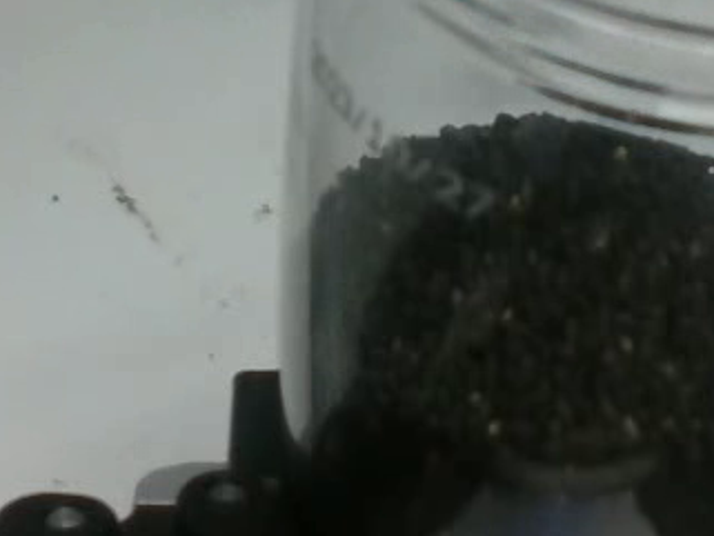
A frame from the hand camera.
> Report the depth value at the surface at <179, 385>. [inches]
Roughly 18.3 in
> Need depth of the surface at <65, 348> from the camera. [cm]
Roughly 48.9 cm
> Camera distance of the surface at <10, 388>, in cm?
Roughly 48.5 cm
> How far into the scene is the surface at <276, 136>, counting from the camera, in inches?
Roughly 20.6 in
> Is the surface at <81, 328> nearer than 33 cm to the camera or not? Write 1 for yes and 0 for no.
0
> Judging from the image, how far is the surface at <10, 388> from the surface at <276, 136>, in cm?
Roughly 14.0 cm
